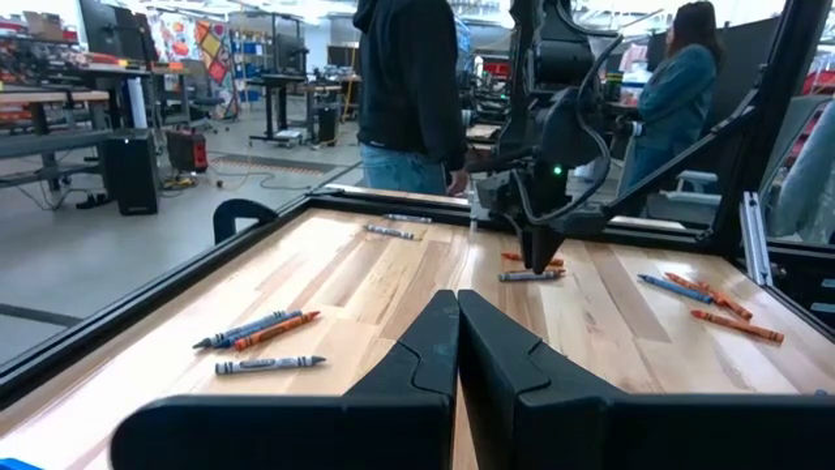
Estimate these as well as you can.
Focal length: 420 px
[INFO] the orange crayon at 268,333 left/right of gripper: left
[INFO] remaining gripper advance to the orange crayon at 268,333: 25.9 centimetres
[INFO] the blue-grey crayon at 305,360 offset from fingertips: left: 11.3 centimetres; down: 17.5 centimetres; forward: 21.9 centimetres
[INFO] up-down alignment to the orange crayon at 268,333, tool frame: down: 17.2 centimetres
